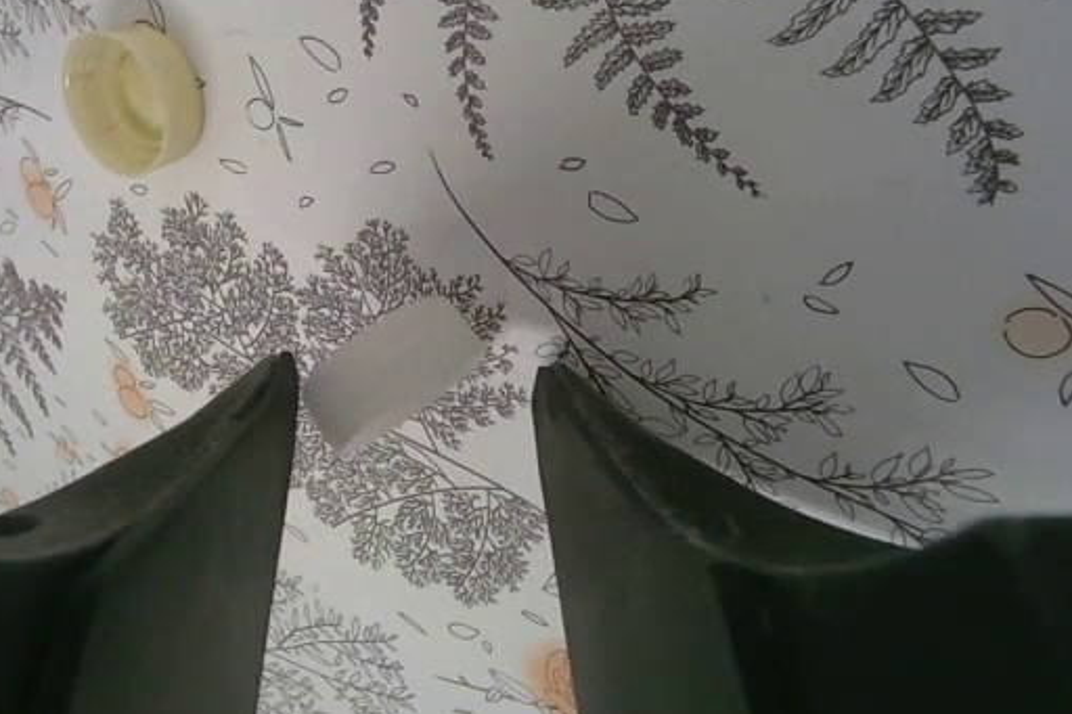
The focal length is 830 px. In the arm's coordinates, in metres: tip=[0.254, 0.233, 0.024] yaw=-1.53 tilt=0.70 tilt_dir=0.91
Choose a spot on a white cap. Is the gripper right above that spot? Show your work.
White cap: pixel (386, 373)
Spot straight below the gripper: (415, 376)
Error right in the picture ≈ 0.001 m
Error up in the picture ≈ 0.007 m
Picture right, in the arm's axes = (cos(yaw), sin(yaw)) = (cos(-1.53), sin(-1.53)) = (0.041, -0.999)
Picture up, in the arm's axes = (-sin(yaw), cos(yaw)) = (0.999, 0.041)
Move = error right * picture right + error up * picture up = 0.001 * (0.041, -0.999) + 0.007 * (0.999, 0.041) = (0.007, -0.001) m
Target = tip + move = (0.254, 0.233) + (0.007, -0.001) = (0.261, 0.232) m
Distance to move = sqrt(0.007^2 + (-0.001)^2) = 0.007 m
Lined up (within 0.02 m)? 0.007 < 0.02, so yes
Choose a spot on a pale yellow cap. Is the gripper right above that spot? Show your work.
Pale yellow cap: pixel (132, 101)
Spot straight below the gripper: (415, 376)
Error right in the picture ≈ -0.082 m
Error up in the picture ≈ 0.037 m
Picture right, in the arm's axes = (cos(yaw), sin(yaw)) = (cos(-1.53), sin(-1.53)) = (0.041, -0.999)
Picture up, in the arm's axes = (-sin(yaw), cos(yaw)) = (0.999, 0.041)
Move = error right * picture right + error up * picture up = -0.082 * (0.041, -0.999) + 0.037 * (0.999, 0.041) = (0.034, 0.083) m
Target = tip + move = (0.254, 0.233) + (0.034, 0.083) = (0.288, 0.316) m
Distance to move = sqrt(0.034^2 + 0.083^2) = 0.090 m
Lined up (within 0.02 m)? 0.090 >= 0.02, so no
